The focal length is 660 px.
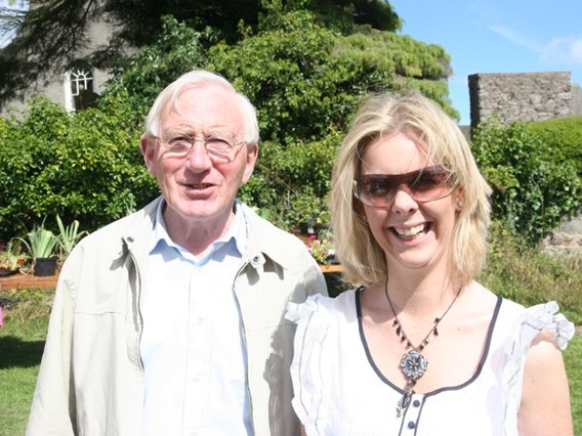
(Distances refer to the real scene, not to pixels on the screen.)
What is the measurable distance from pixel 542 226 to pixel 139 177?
19.1 feet

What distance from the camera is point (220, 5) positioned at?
460 inches

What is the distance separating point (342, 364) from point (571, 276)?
757 cm

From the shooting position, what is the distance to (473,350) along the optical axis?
5.84 feet

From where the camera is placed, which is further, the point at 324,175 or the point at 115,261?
the point at 324,175

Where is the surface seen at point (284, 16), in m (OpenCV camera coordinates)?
(-0.11, -3.30, 10.84)

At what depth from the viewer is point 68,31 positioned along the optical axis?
12.9 m

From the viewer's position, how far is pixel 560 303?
26.5 feet

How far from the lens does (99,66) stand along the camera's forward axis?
1319cm

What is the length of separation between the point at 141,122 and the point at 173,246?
8.66 metres

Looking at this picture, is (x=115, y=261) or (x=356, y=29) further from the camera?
(x=356, y=29)

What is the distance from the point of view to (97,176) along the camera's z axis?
9099 mm

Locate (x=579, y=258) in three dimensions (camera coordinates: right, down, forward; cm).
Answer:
(403, 57, 920)

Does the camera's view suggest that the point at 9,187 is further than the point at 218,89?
Yes

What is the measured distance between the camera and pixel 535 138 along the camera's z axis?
9800mm

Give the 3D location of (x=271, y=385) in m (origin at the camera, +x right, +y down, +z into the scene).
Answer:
(-0.06, 0.53, 2.09)

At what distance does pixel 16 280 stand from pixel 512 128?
724 centimetres

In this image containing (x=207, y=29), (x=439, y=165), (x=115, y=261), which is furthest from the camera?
(x=207, y=29)

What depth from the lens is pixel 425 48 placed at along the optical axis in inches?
445

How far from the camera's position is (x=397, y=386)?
179cm

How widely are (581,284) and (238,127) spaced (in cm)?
732

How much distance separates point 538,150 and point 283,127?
4030 mm

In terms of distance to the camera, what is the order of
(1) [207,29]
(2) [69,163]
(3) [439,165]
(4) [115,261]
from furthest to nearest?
(1) [207,29]
(2) [69,163]
(4) [115,261]
(3) [439,165]
